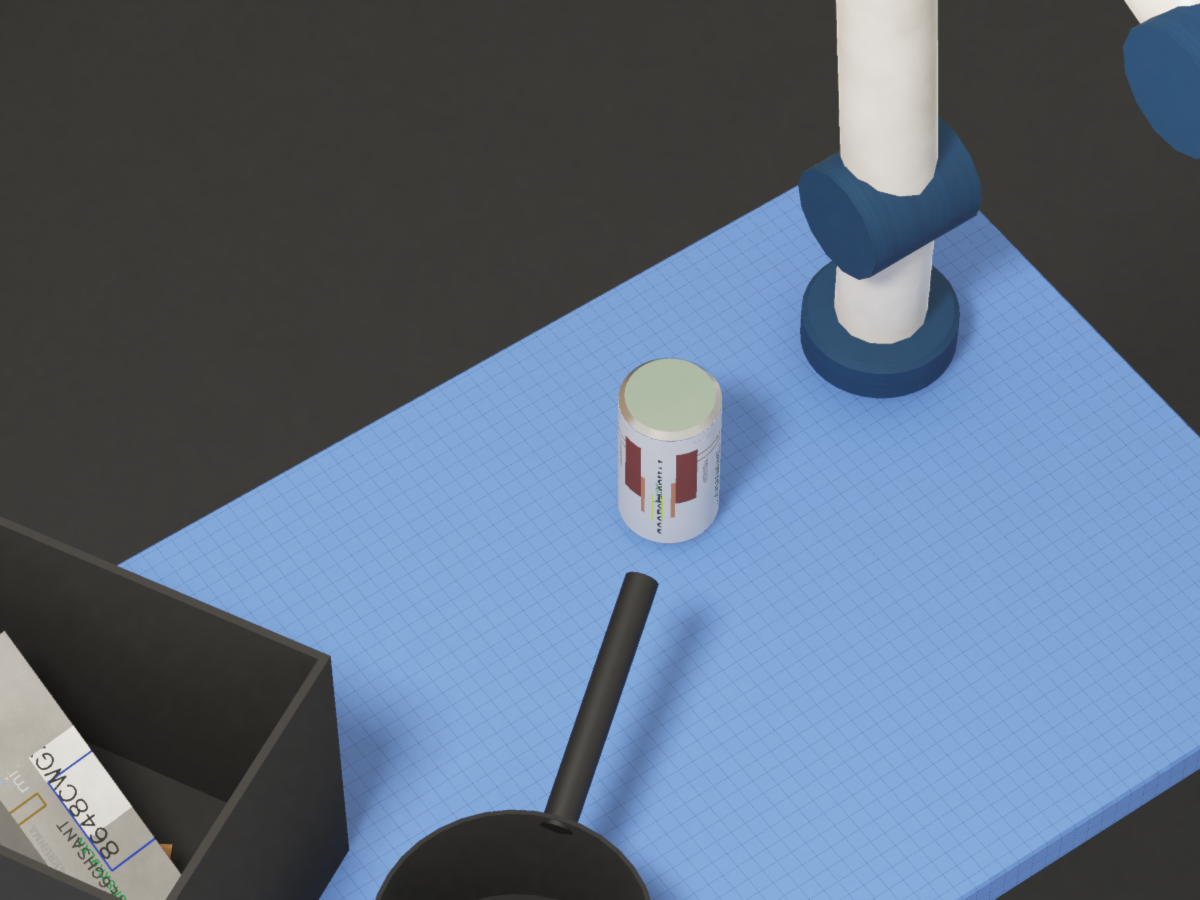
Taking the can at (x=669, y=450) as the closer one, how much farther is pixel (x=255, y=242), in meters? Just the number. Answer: 1.39
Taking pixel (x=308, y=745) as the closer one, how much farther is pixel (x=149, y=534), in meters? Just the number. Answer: 1.40
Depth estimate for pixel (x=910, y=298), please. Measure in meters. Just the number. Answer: 2.89
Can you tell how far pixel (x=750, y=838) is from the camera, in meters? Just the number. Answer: 2.74
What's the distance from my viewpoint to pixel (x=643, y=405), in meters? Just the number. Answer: 2.79
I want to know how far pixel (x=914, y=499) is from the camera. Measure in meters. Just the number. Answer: 2.89
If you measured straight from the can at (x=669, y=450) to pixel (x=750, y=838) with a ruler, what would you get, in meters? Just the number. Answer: 0.25
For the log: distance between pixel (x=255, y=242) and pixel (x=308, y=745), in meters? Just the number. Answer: 1.64
